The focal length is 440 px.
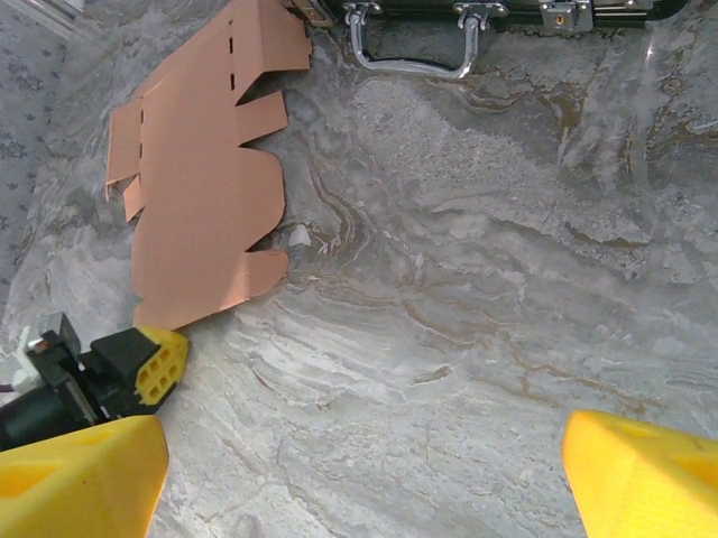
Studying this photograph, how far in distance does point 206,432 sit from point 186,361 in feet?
0.21

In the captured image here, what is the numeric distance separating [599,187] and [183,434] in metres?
0.35

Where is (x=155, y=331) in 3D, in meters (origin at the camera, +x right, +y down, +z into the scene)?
(-0.170, 0.051, 0.362)

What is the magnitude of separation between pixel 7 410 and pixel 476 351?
0.31 m

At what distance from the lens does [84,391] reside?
30.8 centimetres

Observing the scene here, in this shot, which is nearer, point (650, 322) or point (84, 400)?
point (650, 322)

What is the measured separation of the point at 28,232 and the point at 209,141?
39.5 centimetres

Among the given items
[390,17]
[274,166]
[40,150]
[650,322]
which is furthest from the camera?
[40,150]

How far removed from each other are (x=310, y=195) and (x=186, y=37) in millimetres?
303

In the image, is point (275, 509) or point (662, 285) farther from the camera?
point (275, 509)

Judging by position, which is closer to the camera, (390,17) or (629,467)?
(629,467)

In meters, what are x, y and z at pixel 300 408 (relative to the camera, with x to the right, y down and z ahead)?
(-0.042, 0.097, 0.305)

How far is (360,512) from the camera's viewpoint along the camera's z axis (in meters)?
0.26

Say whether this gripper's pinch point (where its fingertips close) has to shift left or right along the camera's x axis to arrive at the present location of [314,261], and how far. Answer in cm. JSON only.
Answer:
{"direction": "left", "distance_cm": 3.5}

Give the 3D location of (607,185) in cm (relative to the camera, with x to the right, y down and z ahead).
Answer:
(13.0, -4.4, 23.0)

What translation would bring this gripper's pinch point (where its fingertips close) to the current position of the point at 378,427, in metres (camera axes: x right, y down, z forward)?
(0.010, 0.062, 0.177)

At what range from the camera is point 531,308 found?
0.779 ft

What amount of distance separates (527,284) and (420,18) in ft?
0.66

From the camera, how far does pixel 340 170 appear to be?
330 millimetres

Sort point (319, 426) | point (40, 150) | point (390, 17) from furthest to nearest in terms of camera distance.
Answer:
point (40, 150)
point (390, 17)
point (319, 426)

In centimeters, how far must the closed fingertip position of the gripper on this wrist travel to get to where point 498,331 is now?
16.9

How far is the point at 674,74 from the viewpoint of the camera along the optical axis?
223 mm

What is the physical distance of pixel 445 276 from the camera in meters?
0.27

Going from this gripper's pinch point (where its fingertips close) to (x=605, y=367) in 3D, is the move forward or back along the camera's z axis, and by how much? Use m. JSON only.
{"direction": "forward", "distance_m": 0.120}

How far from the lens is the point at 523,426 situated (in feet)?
0.74

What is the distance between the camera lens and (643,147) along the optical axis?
0.736ft

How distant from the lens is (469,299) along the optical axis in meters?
0.26
